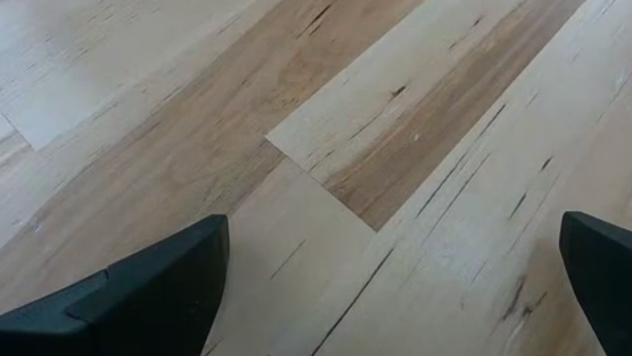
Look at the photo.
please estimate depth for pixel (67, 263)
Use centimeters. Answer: Approximately 11.8 cm.
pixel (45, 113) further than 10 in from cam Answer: no
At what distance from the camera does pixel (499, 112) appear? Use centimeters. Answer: 13.3 cm, roughly.
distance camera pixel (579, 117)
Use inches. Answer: That's 5.1 in.
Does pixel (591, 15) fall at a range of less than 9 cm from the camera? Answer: no
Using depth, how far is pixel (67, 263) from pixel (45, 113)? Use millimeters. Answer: Around 51 mm.
